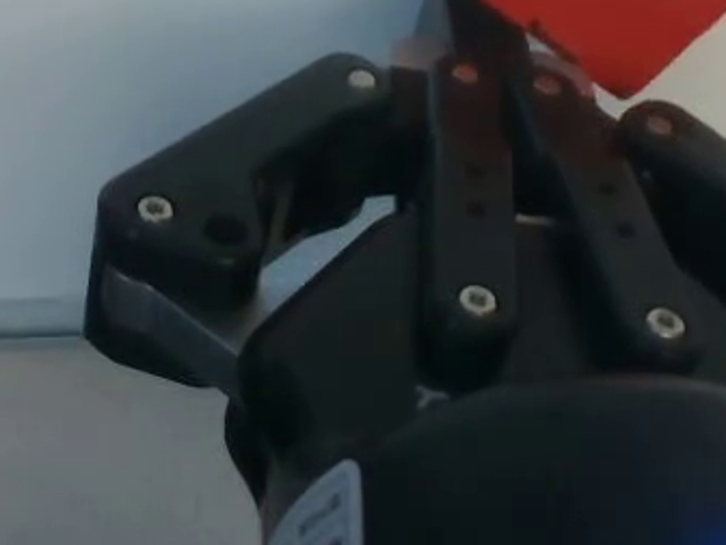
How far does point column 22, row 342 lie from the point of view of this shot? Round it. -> Approximately 35 centimetres
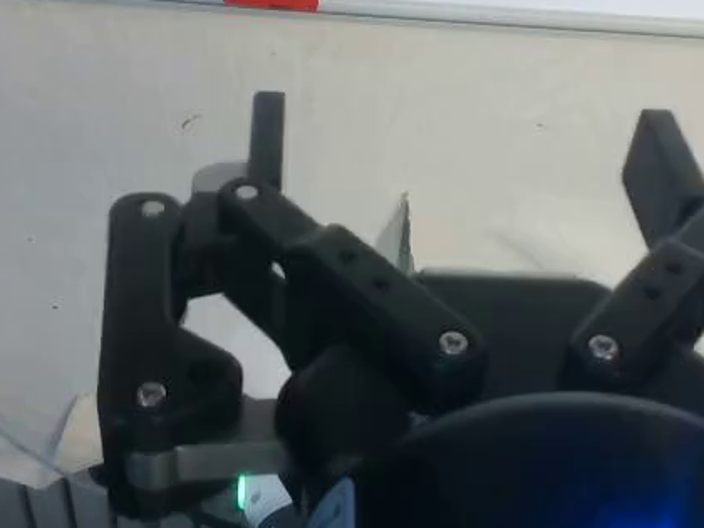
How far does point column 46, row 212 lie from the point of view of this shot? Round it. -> Approximately 70 centimetres
